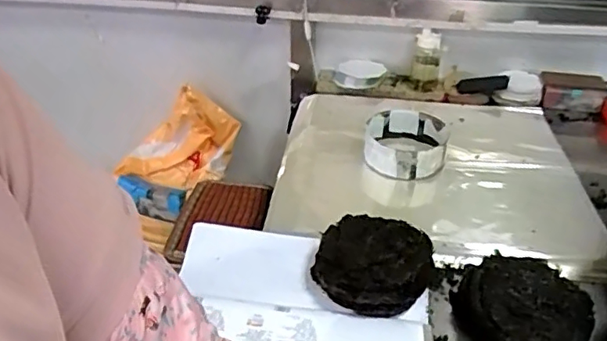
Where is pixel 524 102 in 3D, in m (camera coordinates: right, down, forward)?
(0.668, -0.204, 1.686)

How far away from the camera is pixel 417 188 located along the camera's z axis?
1.369 meters

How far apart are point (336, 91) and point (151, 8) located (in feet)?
2.263

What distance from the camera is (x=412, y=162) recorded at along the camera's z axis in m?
1.322

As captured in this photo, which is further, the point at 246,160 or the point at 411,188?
the point at 246,160

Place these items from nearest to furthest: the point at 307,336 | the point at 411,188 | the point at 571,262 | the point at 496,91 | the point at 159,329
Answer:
the point at 159,329
the point at 307,336
the point at 571,262
the point at 411,188
the point at 496,91

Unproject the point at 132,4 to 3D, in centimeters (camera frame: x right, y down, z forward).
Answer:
(-58.1, -56.5, 189.6)

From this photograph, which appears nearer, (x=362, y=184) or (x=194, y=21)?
(x=362, y=184)

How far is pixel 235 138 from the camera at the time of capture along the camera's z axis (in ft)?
6.686

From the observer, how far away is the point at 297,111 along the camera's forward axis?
6.246 feet

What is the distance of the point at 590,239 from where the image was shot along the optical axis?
120.6 centimetres

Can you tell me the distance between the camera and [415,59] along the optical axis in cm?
172.4

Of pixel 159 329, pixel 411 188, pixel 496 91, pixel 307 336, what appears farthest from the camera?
pixel 496 91

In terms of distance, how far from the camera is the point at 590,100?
5.522 ft

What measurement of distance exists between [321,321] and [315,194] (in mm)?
550

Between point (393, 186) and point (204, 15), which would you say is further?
point (204, 15)

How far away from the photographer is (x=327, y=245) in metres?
1.057

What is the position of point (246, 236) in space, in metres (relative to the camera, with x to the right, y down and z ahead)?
(-0.122, 0.140, 1.180)

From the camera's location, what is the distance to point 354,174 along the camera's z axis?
1.432 m

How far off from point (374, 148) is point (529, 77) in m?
0.650

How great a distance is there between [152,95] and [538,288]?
4.724 feet

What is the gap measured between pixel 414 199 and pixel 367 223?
0.320 m

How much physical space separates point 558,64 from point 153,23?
1302mm
